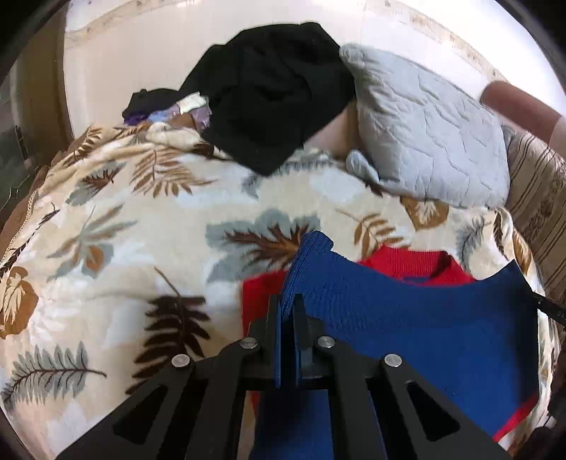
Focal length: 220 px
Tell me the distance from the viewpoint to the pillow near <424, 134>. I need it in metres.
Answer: Depth: 0.318m.
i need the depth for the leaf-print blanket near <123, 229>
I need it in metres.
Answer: About 0.225m from the camera.
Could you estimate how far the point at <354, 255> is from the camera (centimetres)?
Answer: It's about 26.1cm away.
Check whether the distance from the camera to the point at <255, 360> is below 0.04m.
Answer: No
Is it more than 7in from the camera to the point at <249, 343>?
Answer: No
